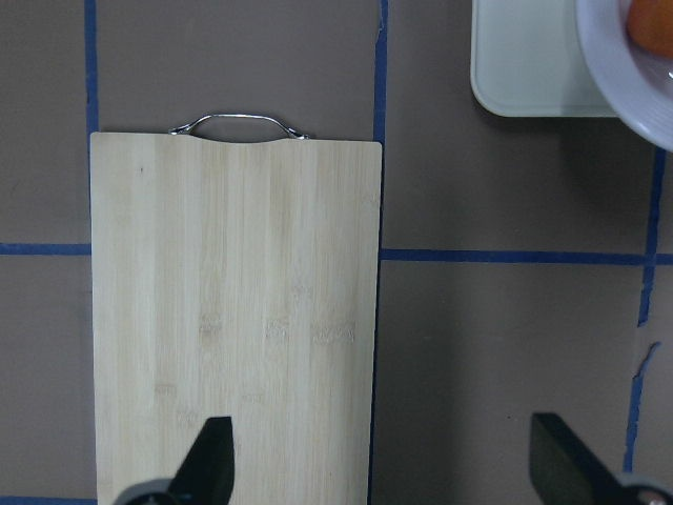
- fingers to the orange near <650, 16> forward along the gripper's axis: 7.8 in.
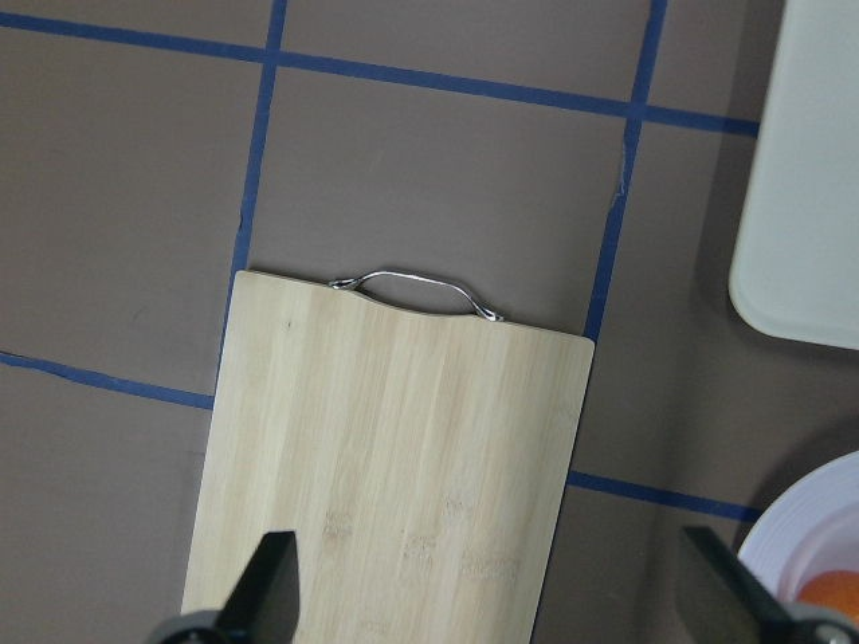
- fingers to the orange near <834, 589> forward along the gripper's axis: 7.5 in.
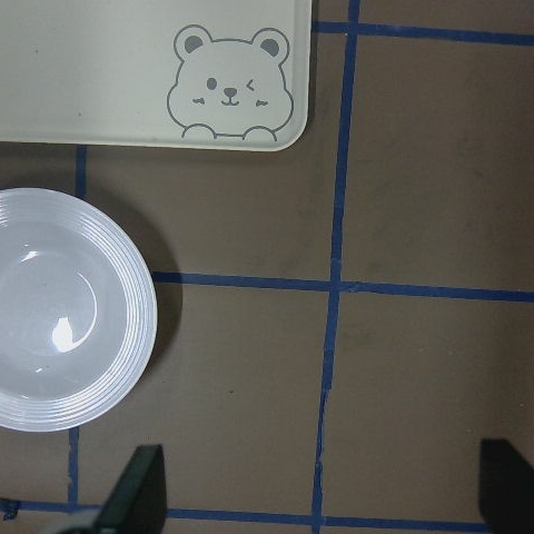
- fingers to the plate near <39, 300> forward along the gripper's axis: 13.0 in.
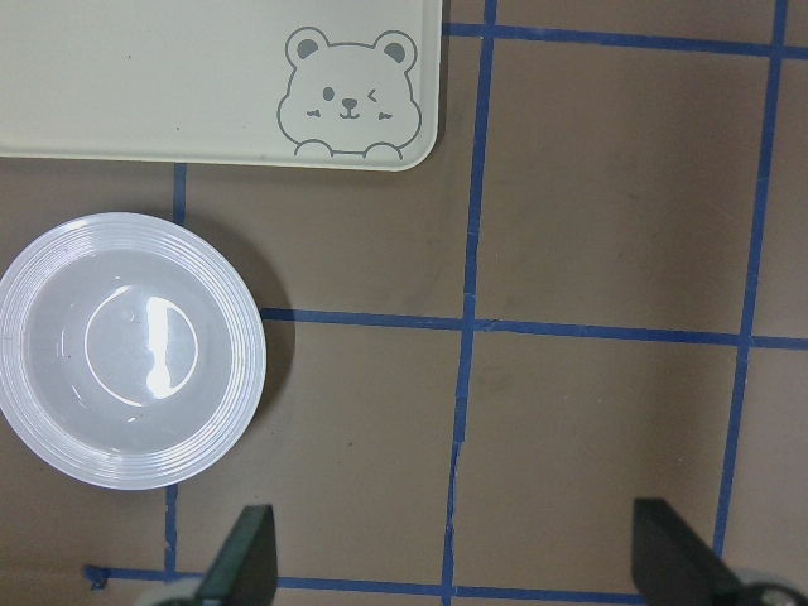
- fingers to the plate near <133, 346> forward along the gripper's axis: 12.9 in.
